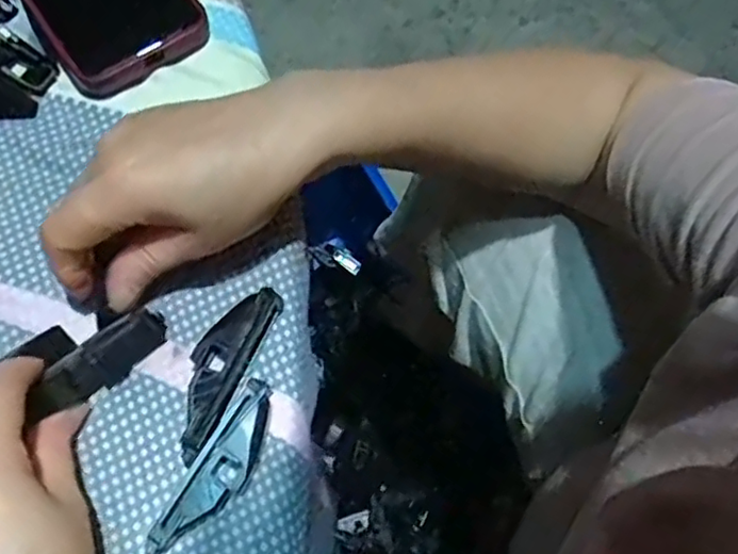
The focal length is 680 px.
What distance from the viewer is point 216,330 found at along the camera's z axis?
29.7cm

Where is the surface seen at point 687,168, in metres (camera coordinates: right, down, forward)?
(0.144, -0.049, 0.305)

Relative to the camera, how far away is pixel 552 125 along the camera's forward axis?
0.338 meters

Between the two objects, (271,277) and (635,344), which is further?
(635,344)

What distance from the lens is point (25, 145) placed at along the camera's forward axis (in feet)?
1.150

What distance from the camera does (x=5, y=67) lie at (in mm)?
353

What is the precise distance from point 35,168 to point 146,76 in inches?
2.93

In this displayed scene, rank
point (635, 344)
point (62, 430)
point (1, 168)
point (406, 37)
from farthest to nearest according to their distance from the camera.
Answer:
point (406, 37) → point (635, 344) → point (1, 168) → point (62, 430)

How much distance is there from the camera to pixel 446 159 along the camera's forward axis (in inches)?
13.25

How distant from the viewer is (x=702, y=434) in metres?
0.284

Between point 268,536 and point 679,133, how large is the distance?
26.0 centimetres

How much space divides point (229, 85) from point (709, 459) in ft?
0.954

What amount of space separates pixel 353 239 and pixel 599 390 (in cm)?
77.7

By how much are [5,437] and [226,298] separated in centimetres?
11.3

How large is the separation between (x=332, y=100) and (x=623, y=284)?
0.237m

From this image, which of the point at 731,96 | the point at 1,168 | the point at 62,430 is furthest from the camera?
the point at 1,168

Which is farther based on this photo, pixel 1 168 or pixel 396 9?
pixel 396 9

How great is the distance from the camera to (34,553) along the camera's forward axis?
0.227m

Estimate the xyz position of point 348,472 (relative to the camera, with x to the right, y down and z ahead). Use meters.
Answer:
(-0.028, 0.274, 0.948)

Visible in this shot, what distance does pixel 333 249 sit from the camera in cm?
117.6

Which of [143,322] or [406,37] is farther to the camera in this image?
[406,37]

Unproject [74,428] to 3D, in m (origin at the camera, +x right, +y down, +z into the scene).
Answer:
(-0.125, 0.064, 0.285)

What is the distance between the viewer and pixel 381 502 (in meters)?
0.890
